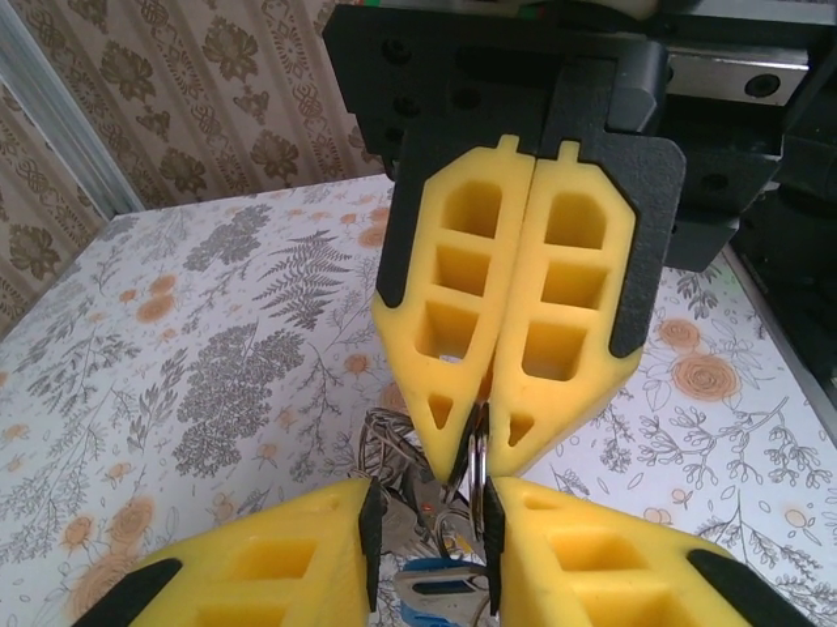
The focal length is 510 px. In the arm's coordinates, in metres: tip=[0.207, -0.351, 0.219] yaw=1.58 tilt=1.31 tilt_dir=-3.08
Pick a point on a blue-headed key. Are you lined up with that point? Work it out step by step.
Blue-headed key: pixel (438, 589)
Going straight down, the gripper lands at: (458, 561)
Error right in the picture ~ -0.007 m
Error up in the picture ~ -0.001 m
Picture right, in the arm's axes = (cos(yaw), sin(yaw)) = (cos(1.58), sin(1.58)) = (-0.009, 1.000)
Picture up, in the arm's axes = (-sin(yaw), cos(yaw)) = (-1.000, -0.009)
Move = error right * picture right + error up * picture up = -0.007 * (-0.009, 1.000) + (-0.001) * (-1.000, -0.009) = (0.001, -0.007) m
New position = tip + move = (0.207, -0.351) + (0.001, -0.007) = (0.208, -0.358) m
Length of the move = sqrt(0.001**2 + (-0.007)**2) = 0.007 m
Lined up (within 0.02 m)? 0.007 < 0.02, so yes
